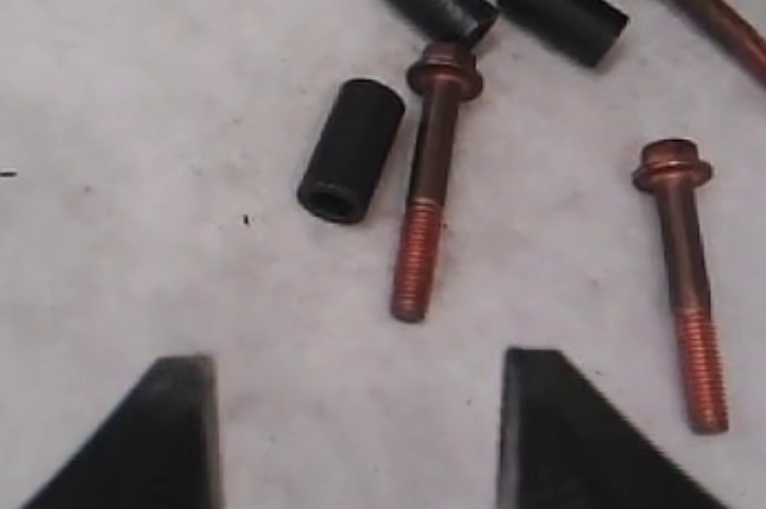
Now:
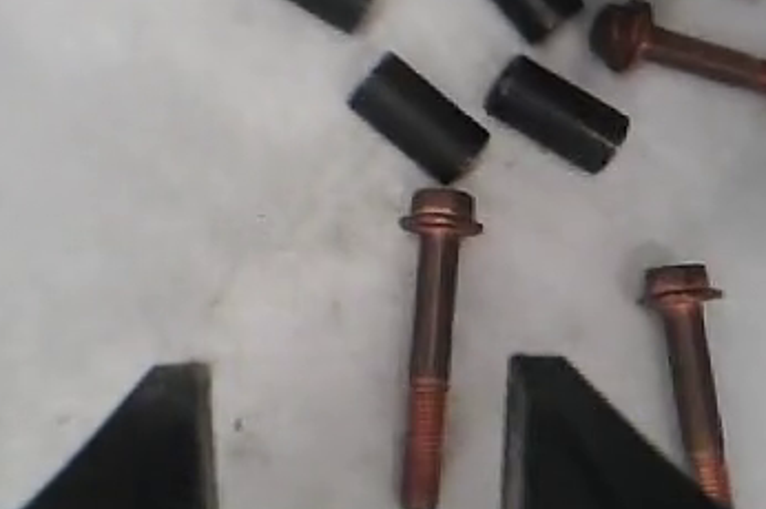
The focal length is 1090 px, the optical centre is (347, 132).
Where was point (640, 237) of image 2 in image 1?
[637, 132]
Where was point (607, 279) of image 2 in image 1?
[604, 161]
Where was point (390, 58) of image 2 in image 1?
out of view
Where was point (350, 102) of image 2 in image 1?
out of view
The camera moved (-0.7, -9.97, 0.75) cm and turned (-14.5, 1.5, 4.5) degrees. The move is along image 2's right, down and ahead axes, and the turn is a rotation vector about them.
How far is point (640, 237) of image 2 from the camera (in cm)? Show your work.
Same point in image 1: (637, 132)
Lens distortion: small
Without the rotation = (637, 132) rotated by (14.5, -1.5, -4.5) degrees = (604, -171)
Parallax in y = -171 - 237 = -408 px
Pixels from centre = -171 - 132 = -303 px
Depth = (focal length · move down - pixels from centre · move ahead) / parallax = (1090 · (-9.97) - (-303) · 0.75) / (-408) = (-10867.3 - (-227.25)) / (-408) = -10640.05 / (-408) = 26.1 cm
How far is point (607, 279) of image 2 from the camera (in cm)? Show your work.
Same point in image 1: (604, 161)
Lens distortion: small
Without the rotation = (604, 161) rotated by (14.5, -1.5, -4.5) degrees = (571, -138)
Parallax in y = -138 - 279 = -417 px
Pixels from centre = -138 - 132 = -270 px
Depth = (focal length · move down - pixels from centre · move ahead) / parallax = (1090 · (-9.97) - (-270) · 0.75) / (-417) = (-10867.3 - (-202.5)) / (-417) = -10664.8 / (-417) = 25.6 cm
